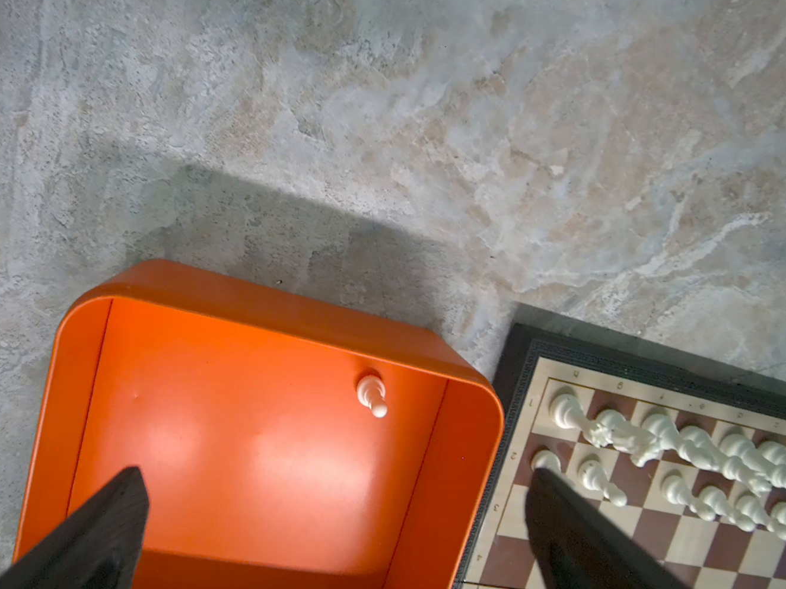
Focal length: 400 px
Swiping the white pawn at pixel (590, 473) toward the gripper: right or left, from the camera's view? left
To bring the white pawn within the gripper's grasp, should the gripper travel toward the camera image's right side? yes
